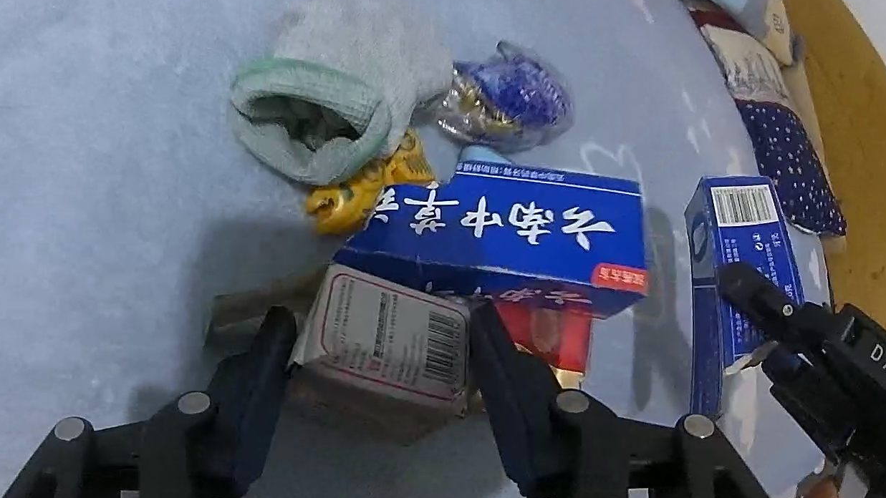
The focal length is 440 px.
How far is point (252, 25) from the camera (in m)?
0.17
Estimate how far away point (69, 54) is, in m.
0.13
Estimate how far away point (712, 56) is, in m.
0.63
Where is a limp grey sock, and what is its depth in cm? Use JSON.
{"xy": [321, 99], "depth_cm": 12.0}
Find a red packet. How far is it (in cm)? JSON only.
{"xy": [550, 335], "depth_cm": 14.9}
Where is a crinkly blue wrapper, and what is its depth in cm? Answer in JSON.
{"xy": [503, 99], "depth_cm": 19.1}
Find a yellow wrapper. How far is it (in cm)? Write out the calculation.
Location: (357, 192)
Edge pixels: (314, 222), (424, 154)
Size in pixels = √((424 - 314)² + (222 - 154)²) = 129 px
Physical size ≈ 4.7 cm
Distance = focal length · physical size / size in pixels = 440 · 4.7 / 129 = 16.0 cm
